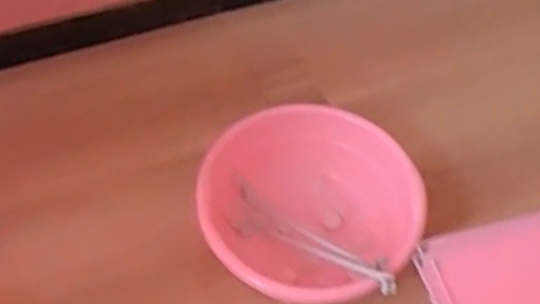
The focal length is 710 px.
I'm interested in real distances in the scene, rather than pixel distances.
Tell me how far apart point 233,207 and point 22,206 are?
440 millimetres

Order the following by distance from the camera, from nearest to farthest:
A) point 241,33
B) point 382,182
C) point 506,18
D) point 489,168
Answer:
point 382,182, point 489,168, point 241,33, point 506,18

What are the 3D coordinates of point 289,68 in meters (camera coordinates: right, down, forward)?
(0.045, -0.195, 1.657)

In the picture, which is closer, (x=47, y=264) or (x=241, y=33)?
(x=47, y=264)

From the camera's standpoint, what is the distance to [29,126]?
156.9 centimetres

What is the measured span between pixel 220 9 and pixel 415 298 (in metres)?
0.833

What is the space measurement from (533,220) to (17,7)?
3.433ft

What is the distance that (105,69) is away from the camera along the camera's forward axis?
165.9 centimetres

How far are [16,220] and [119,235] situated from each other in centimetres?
20.8

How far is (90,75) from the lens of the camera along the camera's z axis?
1655 mm

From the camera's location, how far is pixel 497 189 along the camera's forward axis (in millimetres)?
1501

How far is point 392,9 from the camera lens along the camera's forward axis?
1.859 metres

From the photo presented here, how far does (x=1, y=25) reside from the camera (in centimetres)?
144.3

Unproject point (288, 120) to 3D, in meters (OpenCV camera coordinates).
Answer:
(0.035, -0.061, 1.367)

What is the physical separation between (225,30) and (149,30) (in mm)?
181

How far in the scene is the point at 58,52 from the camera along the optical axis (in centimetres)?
163.2

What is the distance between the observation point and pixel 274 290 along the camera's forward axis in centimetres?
123.1

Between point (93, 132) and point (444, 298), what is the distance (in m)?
0.894

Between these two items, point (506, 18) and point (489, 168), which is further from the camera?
point (506, 18)

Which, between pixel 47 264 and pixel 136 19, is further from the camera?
pixel 136 19

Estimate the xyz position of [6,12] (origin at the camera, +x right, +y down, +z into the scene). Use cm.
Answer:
(-52.8, -28.0, 141.0)

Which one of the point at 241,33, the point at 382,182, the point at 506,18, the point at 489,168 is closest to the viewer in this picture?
the point at 382,182

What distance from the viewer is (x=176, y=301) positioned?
1.338 metres
